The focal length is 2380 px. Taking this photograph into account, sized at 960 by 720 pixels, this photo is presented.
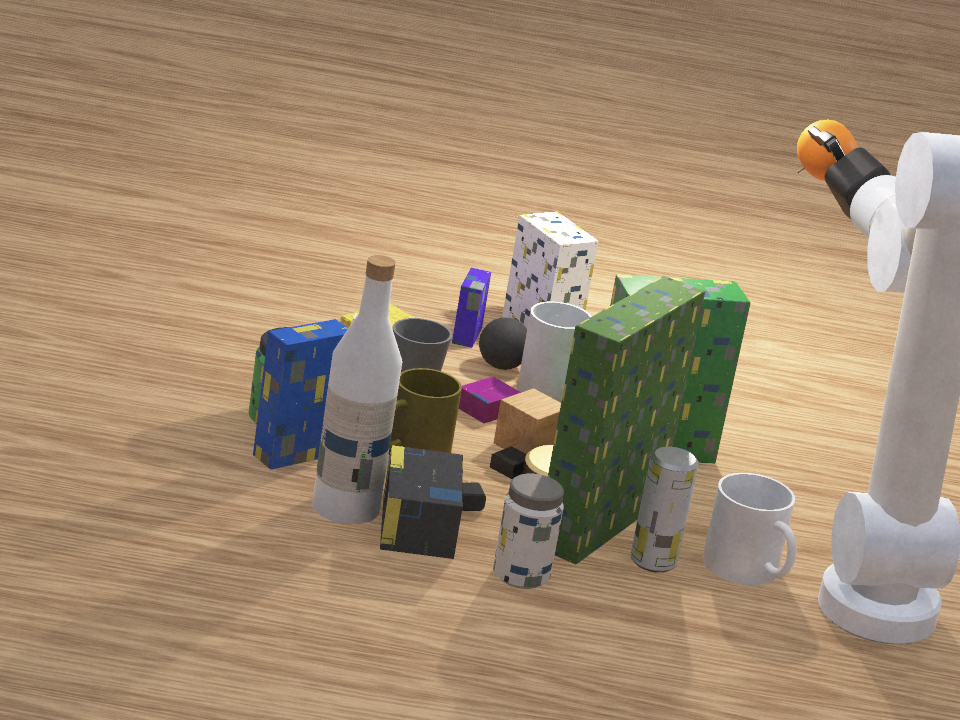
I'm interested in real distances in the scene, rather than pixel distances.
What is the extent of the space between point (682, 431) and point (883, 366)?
486mm

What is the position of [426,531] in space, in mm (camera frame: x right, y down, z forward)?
(-58, 185, 2569)

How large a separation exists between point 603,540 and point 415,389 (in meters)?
0.306

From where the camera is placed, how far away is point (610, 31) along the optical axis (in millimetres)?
4441

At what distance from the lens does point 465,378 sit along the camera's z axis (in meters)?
2.998

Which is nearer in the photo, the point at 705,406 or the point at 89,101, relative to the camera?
the point at 705,406

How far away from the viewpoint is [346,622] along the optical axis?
7.989 ft

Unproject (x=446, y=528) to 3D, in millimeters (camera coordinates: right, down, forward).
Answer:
(-36, 182, 2567)

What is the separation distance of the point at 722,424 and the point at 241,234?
2.638ft

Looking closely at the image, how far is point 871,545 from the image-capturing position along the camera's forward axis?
2519 mm

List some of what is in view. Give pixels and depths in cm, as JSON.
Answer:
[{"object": "jar", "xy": [529, 531], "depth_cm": 251.3}]

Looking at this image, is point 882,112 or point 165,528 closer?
point 165,528

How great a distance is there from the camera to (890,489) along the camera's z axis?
2.527m

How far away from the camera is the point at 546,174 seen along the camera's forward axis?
12.148ft

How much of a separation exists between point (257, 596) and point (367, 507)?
21.2cm

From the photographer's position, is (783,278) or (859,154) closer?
(859,154)

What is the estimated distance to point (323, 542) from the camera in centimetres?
257.5

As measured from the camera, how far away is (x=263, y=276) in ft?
10.458
